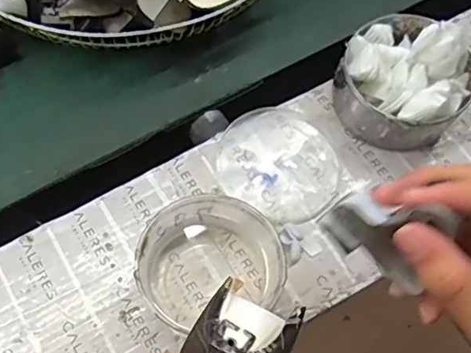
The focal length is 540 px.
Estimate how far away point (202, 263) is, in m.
0.42
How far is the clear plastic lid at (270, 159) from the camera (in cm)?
51.4
